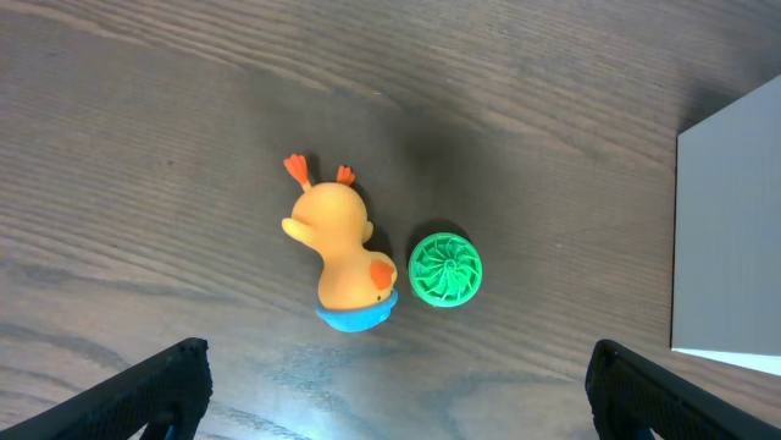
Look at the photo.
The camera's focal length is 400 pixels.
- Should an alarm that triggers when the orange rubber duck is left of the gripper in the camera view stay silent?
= no
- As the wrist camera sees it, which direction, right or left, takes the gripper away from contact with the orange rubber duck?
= right
